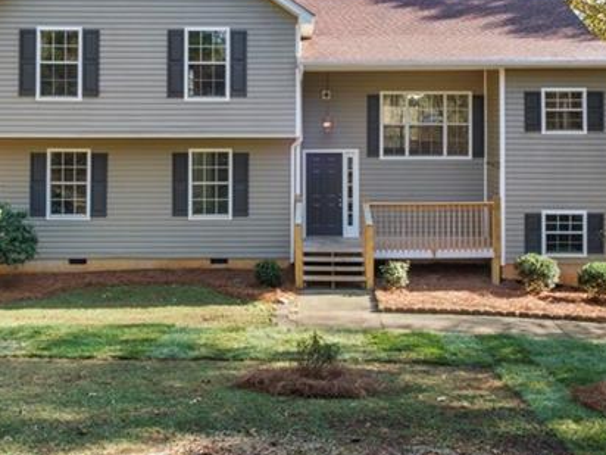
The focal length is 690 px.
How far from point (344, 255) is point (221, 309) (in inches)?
123

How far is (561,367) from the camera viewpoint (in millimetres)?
7976

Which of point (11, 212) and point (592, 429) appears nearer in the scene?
point (592, 429)

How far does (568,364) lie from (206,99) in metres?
8.46

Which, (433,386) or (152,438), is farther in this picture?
(433,386)

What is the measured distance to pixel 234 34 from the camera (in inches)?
534

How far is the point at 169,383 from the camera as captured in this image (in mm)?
7137

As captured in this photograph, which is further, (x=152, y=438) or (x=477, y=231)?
(x=477, y=231)

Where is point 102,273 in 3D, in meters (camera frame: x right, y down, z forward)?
(-3.97, 0.82, 14.15)

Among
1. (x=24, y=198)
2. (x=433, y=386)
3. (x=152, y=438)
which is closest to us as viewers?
(x=152, y=438)

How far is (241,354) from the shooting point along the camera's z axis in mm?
8545

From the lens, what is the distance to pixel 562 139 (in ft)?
45.2

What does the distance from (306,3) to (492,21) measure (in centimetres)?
451

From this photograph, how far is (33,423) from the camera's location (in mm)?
5804

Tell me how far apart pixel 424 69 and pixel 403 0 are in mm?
3520

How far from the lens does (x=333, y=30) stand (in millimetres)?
15345

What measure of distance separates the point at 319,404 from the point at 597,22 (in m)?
18.4

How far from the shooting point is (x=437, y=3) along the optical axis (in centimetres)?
1649

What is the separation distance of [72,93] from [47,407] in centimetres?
882

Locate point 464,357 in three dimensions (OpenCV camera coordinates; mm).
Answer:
(1929, 1488, 8532)

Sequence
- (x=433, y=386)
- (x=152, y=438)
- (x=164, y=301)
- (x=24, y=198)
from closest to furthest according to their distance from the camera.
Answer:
(x=152, y=438) → (x=433, y=386) → (x=164, y=301) → (x=24, y=198)

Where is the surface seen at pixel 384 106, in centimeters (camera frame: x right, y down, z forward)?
(177, -264, 1468)

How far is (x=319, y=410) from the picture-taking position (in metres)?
6.21
